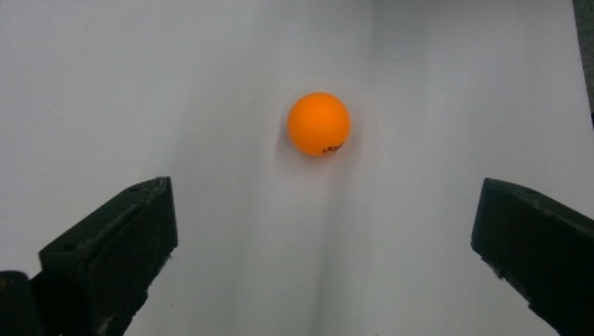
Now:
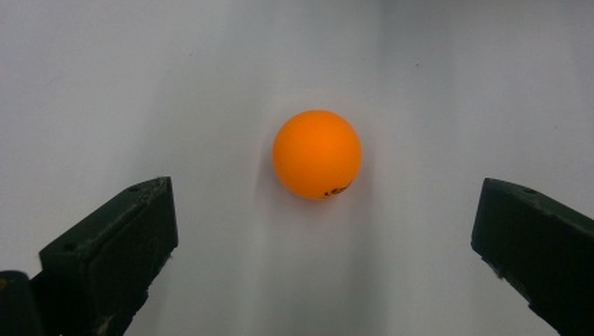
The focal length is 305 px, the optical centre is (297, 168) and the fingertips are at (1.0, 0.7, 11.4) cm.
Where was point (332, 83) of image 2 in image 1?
[333, 73]
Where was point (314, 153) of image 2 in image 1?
[315, 121]
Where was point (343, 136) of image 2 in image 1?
[337, 110]
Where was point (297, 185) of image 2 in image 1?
[304, 144]
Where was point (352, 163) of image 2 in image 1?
[343, 129]
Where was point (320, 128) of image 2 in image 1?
[321, 104]
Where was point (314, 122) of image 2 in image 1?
[317, 100]
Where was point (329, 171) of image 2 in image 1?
[326, 134]
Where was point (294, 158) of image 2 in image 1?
[302, 125]
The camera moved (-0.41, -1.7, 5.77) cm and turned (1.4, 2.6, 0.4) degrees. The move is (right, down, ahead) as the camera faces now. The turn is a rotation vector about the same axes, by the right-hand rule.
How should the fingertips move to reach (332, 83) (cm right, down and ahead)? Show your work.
Same point in image 1: (333, 73)
Lens distortion: small
Corrected for the turn = (333, 73) rotated by (-1.4, -2.6, -0.4) degrees = (318, 81)
Shift in x = 318 - 332 = -14 px
Pixels from centre = 318 - 297 = 21 px
Depth = (focal length · move right - pixels from centre · move ahead) / shift = (305 · (-0.41) - 21 · 5.77) / (-14) = (-125.05 - 121.17) / (-14) = -246.22 / (-14) = 17.6 cm
Right of the camera = (x - centre x) · depth / focal length = (332 - 297) · 17.6 / 305 = 2.0 cm
Down from the camera = (y - centre y) · depth / focal length = (83 - 168) · 17.6 / 305 = -4.9 cm
From the fingertips = (right, down, depth) - fingertips = (2.0, -4.9, 17.6) - (1.0, 0.7, 11.4) = (1.0, -5.6, 6.2) cm
Between the fingers? no
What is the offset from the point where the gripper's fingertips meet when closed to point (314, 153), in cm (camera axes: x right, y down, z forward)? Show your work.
Same point in image 1: (315, 121)
Lens distortion: small
Corrected for the turn = (315, 121) rotated by (-1.4, -2.6, -0.4) degrees = (301, 129)
Shift in y = 129 - 153 = -24 px
Pixels from centre = 129 - 168 = -39 px
Depth = (focal length · move down - pixels from centre · move ahead) / shift = (305 · (-1.7) - (-39) · 5.77) / (-24) = (-518.5 - (-225.03)) / (-24) = -293.47 / (-24) = 12.2 cm
Right of the camera = (x - centre x) · depth / focal length = (314 - 297) · 12.2 / 305 = 0.7 cm
Down from the camera = (y - centre y) · depth / focal length = (153 - 168) · 12.2 / 305 = -0.6 cm
From the fingertips = (right, down, depth) - fingertips = (0.7, -0.6, 12.2) - (1.0, 0.7, 11.4) = (-0.3, -1.3, 0.8) cm
Between the fingers? maybe
